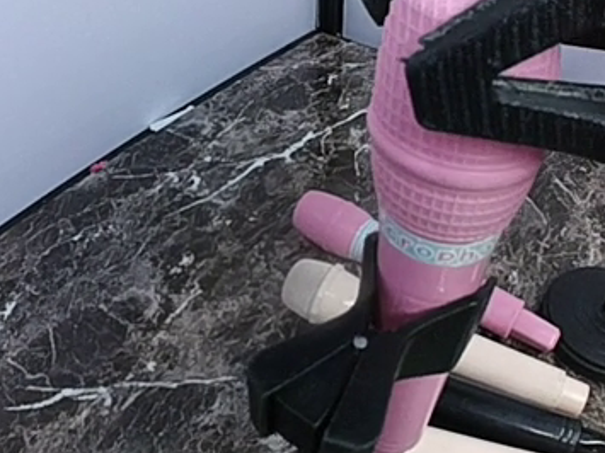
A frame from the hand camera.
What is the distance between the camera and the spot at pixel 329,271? roughly 16.4 inches
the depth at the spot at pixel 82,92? roughly 22.2 inches
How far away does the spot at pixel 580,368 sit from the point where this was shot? roughly 15.6 inches
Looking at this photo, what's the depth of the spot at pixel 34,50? roughly 19.5 inches
